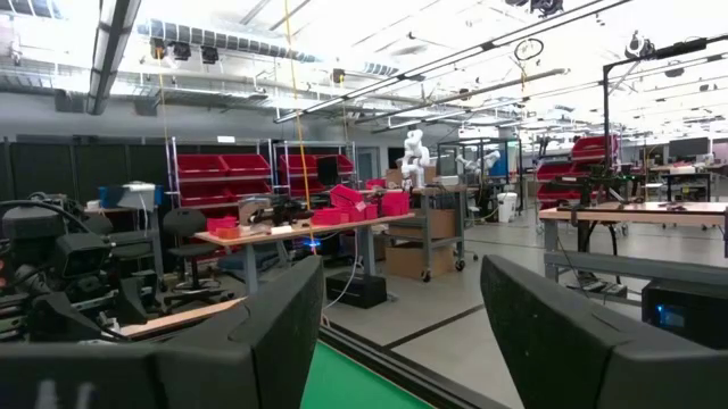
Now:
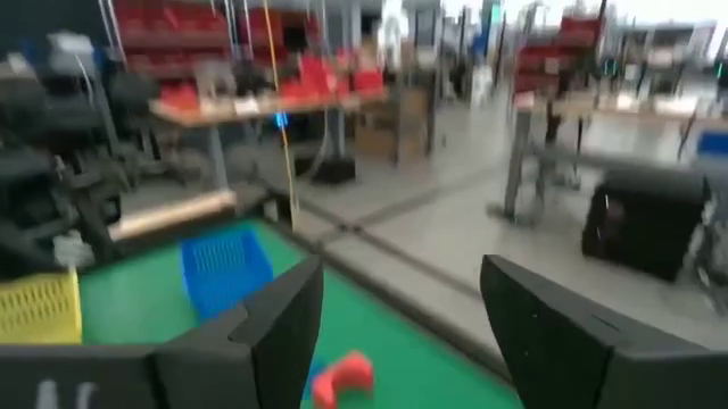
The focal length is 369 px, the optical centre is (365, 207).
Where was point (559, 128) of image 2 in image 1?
[590, 236]
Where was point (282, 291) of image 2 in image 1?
on the gripper
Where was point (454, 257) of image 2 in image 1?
[498, 379]
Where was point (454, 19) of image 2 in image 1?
[473, 148]
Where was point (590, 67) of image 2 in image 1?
[608, 177]
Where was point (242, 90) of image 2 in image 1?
[278, 216]
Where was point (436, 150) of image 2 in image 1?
[468, 268]
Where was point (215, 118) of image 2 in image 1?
[251, 237]
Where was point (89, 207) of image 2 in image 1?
[130, 284]
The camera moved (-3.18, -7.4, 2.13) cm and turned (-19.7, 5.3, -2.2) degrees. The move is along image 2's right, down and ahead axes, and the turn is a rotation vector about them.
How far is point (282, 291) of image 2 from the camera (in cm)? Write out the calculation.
Match in image 1: it moves with the camera, so can't triangulate
Depth ≈ 7.9 cm
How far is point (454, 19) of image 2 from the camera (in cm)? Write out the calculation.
Match in image 1: (473, 148)
Lens distortion: small
Without the rotation = (473, 148) rotated by (19.7, -5.3, 2.2) degrees = (452, 12)
Disparity in y = 12 - 19 = -7 px, too small to triangulate
Depth ≈ 440.9 cm
